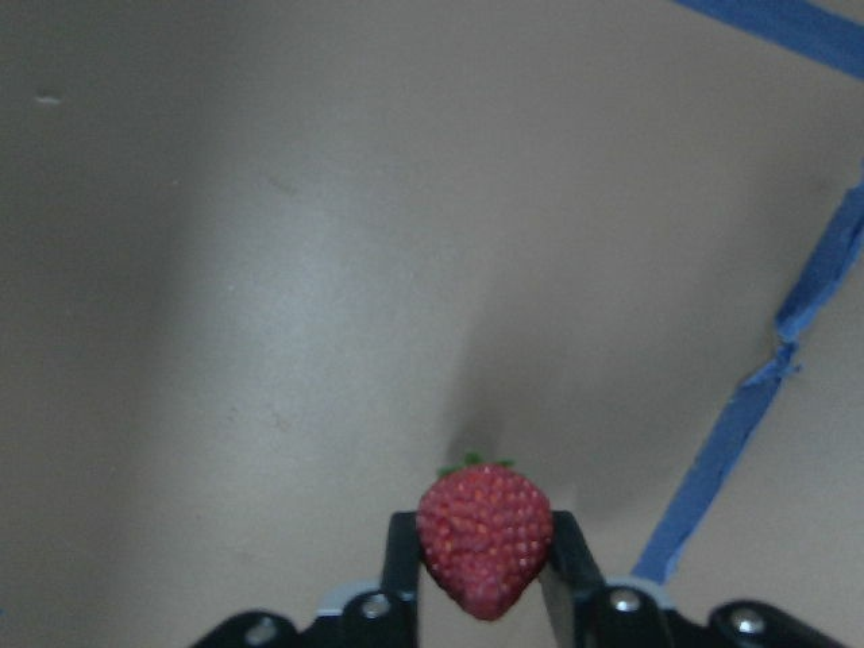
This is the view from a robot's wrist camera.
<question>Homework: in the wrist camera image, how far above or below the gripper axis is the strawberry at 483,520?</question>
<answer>Up: 0.7 inches.</answer>
